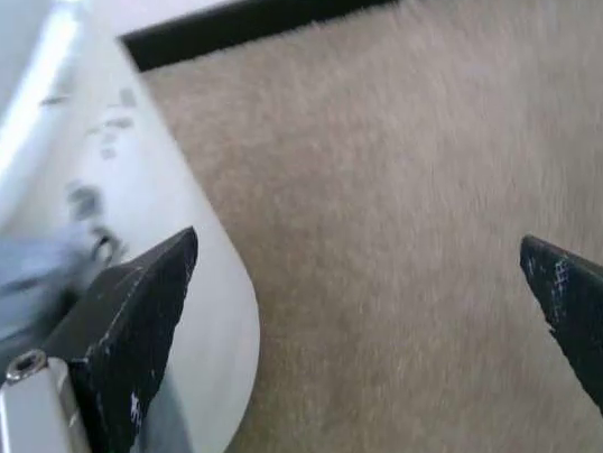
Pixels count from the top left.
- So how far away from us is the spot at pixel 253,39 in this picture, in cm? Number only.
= 52.8
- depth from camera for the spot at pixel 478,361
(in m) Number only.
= 0.289
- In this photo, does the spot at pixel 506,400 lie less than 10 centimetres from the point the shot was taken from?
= No.
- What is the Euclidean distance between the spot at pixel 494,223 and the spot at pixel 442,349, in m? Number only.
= 0.104
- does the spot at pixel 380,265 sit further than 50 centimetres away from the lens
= No.
